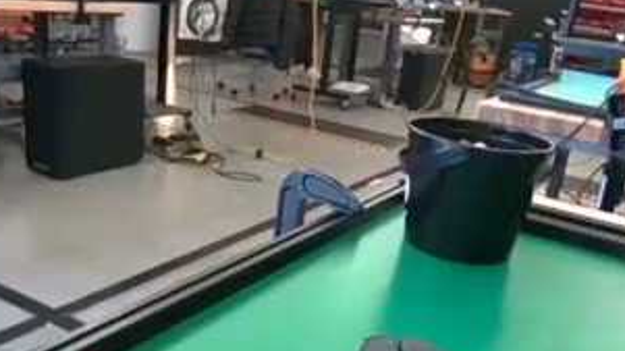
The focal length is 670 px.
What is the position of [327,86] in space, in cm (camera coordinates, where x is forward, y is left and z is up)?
(530.7, -11.8, 67.4)

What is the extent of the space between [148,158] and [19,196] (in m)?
0.913

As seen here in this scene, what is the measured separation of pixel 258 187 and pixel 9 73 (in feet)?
4.533

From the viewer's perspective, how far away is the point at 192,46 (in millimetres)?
4822

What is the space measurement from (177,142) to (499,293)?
145.20 inches

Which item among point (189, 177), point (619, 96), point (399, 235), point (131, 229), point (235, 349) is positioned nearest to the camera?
point (235, 349)

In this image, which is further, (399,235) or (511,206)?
(399,235)

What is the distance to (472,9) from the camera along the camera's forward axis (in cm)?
467.9

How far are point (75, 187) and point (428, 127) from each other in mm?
2934

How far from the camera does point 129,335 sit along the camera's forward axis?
0.432 metres

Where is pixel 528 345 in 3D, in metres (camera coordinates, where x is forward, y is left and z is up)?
(0.486, -0.162, -0.127)

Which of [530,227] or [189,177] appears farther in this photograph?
[189,177]

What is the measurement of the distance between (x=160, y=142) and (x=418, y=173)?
11.941 ft

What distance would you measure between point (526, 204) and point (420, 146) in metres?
0.118

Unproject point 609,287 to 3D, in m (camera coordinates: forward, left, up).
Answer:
(0.610, -0.278, -0.105)

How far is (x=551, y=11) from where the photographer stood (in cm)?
457.9

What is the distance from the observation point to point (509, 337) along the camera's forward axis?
0.498 m

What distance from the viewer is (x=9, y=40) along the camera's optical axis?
3.657 m

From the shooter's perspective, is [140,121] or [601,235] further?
[140,121]

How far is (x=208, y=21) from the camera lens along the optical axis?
15.802ft

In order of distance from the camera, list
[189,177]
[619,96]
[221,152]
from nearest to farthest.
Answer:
[619,96] < [189,177] < [221,152]

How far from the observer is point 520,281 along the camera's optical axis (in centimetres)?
60.6

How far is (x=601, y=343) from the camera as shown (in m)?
0.500
